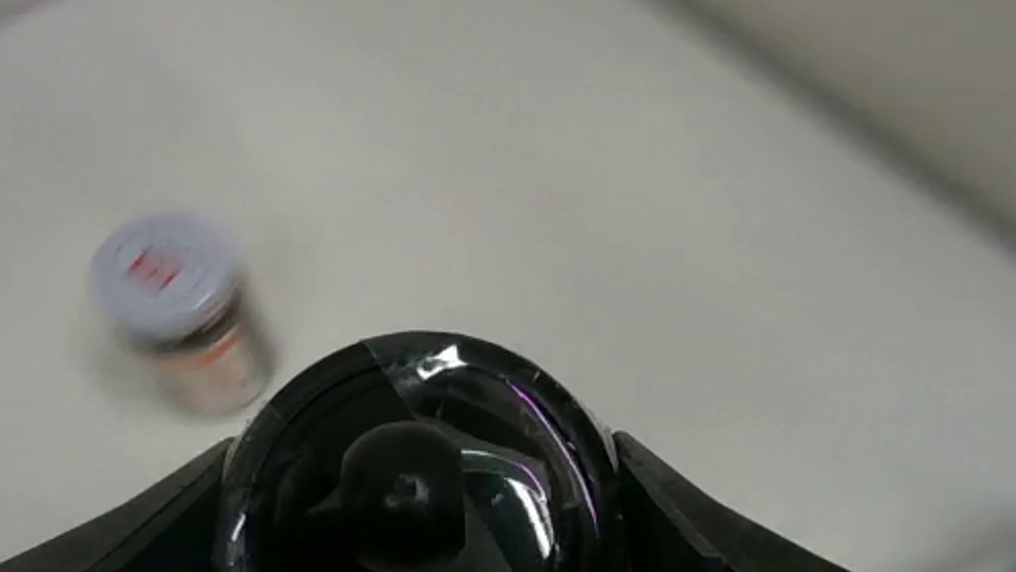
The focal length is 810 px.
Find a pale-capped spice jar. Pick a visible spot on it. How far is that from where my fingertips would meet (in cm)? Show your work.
Where the fingertips would meet: pixel (430, 453), depth ≈ 14.9 cm
Pale-capped spice jar: pixel (164, 275), depth ≈ 32.0 cm
Ahead = object depth − fingertip depth = 32.0 − 14.9 = 17.1 cm
Right of the fingertips ≈ -11.1 cm
Down from the fingertips ≈ -4.8 cm
Total distance = √(ahead² + right² + down²) = √(17.1² + (-11.1)² + (-4.8)²) = 20.9 cm
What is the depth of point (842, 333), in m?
0.407
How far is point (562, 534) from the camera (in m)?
0.116
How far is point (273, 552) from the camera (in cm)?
11.3
